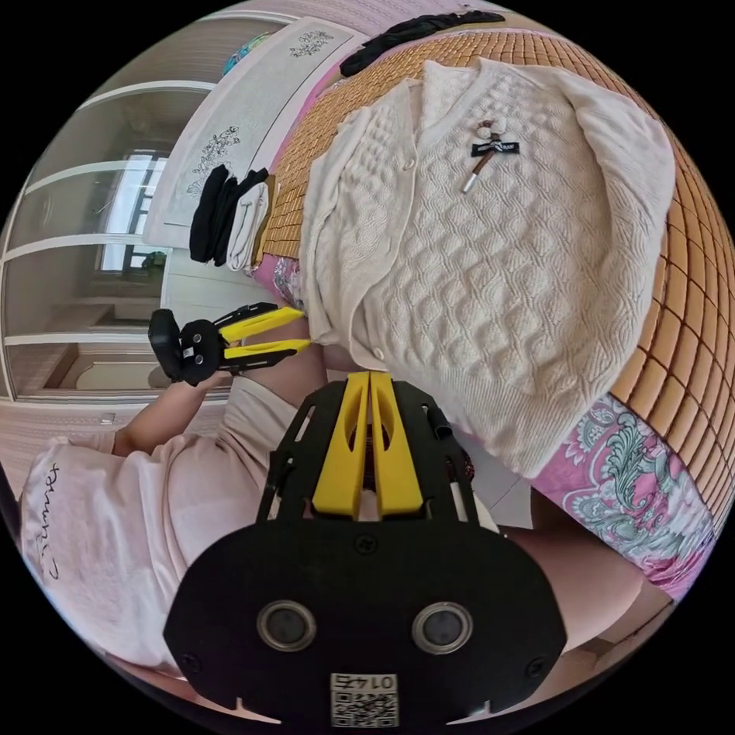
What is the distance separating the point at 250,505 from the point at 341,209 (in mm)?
375

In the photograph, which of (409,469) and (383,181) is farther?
(383,181)

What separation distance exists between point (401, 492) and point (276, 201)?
75.9 cm

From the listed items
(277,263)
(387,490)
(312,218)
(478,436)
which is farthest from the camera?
(277,263)

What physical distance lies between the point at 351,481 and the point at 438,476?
0.03m

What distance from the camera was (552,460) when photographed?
0.358 feet

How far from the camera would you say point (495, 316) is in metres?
0.14

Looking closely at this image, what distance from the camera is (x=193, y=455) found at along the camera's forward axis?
18.7 centimetres

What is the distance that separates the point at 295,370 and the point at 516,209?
1.150 ft

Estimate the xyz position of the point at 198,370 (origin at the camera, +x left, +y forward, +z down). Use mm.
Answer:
(184, 195, 1)

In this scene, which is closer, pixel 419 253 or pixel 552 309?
pixel 552 309

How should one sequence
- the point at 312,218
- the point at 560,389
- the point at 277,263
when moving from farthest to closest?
the point at 277,263 > the point at 312,218 > the point at 560,389

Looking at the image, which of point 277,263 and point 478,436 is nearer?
point 478,436

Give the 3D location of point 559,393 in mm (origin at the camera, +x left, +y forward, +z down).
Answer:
(-118, 102, 15)

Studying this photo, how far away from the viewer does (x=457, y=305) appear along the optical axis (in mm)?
156

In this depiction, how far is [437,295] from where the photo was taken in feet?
0.56

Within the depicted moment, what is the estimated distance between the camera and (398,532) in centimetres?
4.5

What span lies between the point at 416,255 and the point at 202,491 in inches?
11.73

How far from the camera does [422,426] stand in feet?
0.27

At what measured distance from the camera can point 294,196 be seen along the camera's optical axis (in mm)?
413

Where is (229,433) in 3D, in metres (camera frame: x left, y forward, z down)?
(0.210, 0.280, 0.099)

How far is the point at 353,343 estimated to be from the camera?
0.26m

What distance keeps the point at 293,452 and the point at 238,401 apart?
306 millimetres
